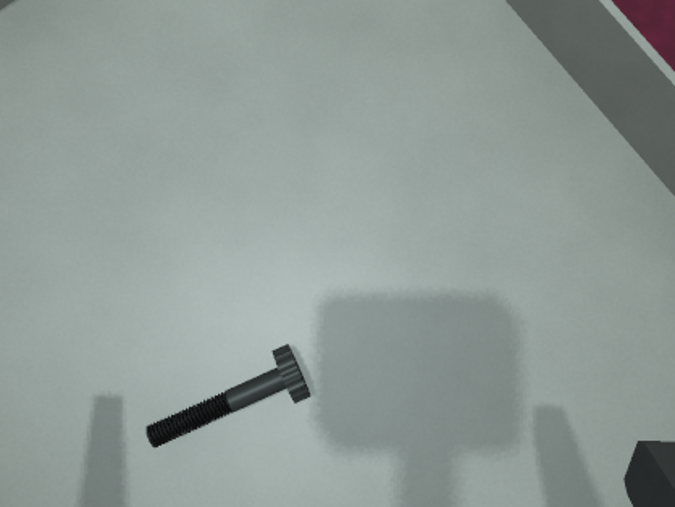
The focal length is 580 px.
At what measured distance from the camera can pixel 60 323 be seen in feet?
0.501

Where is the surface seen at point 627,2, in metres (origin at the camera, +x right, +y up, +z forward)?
(0.087, 0.075, 0.178)

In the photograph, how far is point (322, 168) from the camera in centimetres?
16.2

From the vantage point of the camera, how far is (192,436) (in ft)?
0.488

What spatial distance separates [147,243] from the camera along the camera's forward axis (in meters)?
0.157

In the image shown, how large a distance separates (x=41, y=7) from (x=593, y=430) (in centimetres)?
19.3

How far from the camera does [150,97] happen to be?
0.540 ft

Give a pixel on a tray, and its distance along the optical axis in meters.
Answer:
[336, 213], 0.160 meters

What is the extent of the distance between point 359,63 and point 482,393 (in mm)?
98

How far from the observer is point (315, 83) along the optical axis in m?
0.167

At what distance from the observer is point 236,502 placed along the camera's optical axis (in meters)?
0.146

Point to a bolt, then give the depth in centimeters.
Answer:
(234, 399), 14.1 centimeters

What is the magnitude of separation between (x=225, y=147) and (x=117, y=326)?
2.24 inches

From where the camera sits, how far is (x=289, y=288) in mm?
156

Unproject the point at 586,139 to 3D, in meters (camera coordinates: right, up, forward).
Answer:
(0.071, 0.032, 0.167)

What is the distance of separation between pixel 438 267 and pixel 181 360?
0.240ft
